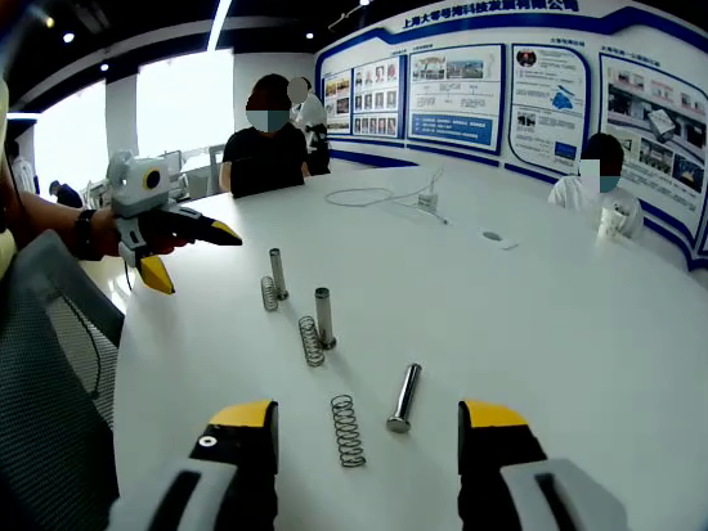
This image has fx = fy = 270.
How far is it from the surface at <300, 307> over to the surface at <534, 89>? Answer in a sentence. That's roughly 2.307 m.
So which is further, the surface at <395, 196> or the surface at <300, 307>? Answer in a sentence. The surface at <395, 196> is more distant.
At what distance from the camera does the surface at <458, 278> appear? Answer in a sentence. The depth is 0.334 m.
